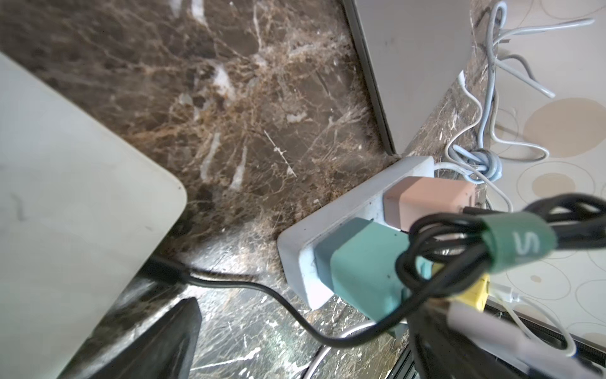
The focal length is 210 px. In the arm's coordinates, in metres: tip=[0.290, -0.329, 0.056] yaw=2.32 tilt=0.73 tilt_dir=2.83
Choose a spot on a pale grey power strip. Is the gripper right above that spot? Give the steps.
Pale grey power strip: at (295, 242)
Going straight down, the gripper lands at: (255, 268)
Gap right in the image: about 0.016 m
Gap up in the image: about 0.018 m
Image right, in the arm's axes = (cos(yaw), sin(yaw)) = (cos(2.32), sin(2.32)) = (-0.681, 0.732)
Image up, in the arm's axes = (-sin(yaw), cos(yaw)) = (-0.732, -0.681)
Move = gap right * image right + gap up * image up = 0.016 * (-0.681, 0.732) + 0.018 * (-0.732, -0.681) = (-0.024, -0.001) m
Goal = tip + move = (0.290, -0.329) + (-0.024, -0.001) = (0.266, -0.330) m
Distance to move = sqrt((-0.024)^2 + (-0.001)^2) = 0.024 m
Lined up (within 0.02 m)? 0.024 >= 0.02, so no
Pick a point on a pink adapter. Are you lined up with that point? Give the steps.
Pink adapter: at (425, 200)
Going straight down, the gripper lands at: (255, 268)
Gap right in the image: about 0.094 m
Gap up in the image: about 0.037 m
Image right, in the arm's axes = (cos(yaw), sin(yaw)) = (cos(2.32), sin(2.32)) = (-0.681, 0.732)
Image up, in the arm's axes = (-sin(yaw), cos(yaw)) = (-0.732, -0.681)
Move = gap right * image right + gap up * image up = 0.094 * (-0.681, 0.732) + 0.037 * (-0.732, -0.681) = (-0.091, 0.044) m
Goal = tip + move = (0.290, -0.329) + (-0.091, 0.044) = (0.199, -0.285) m
Distance to move = sqrt((-0.091)^2 + 0.044^2) = 0.101 m
Lined up (within 0.02 m)? 0.101 >= 0.02, so no
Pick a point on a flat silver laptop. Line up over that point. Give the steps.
Flat silver laptop: at (65, 197)
Going straight down, the gripper lands at: (255, 268)
Gap right in the image: about -0.072 m
Gap up in the image: about 0.052 m
Image right, in the arm's axes = (cos(yaw), sin(yaw)) = (cos(2.32), sin(2.32)) = (-0.681, 0.732)
Image up, in the arm's axes = (-sin(yaw), cos(yaw)) = (-0.732, -0.681)
Move = gap right * image right + gap up * image up = -0.072 * (-0.681, 0.732) + 0.052 * (-0.732, -0.681) = (0.011, -0.088) m
Goal = tip + move = (0.290, -0.329) + (0.011, -0.088) = (0.301, -0.417) m
Distance to move = sqrt(0.011^2 + (-0.088)^2) = 0.089 m
Lined up before the move (within 0.02 m)? 0.089 >= 0.02, so no
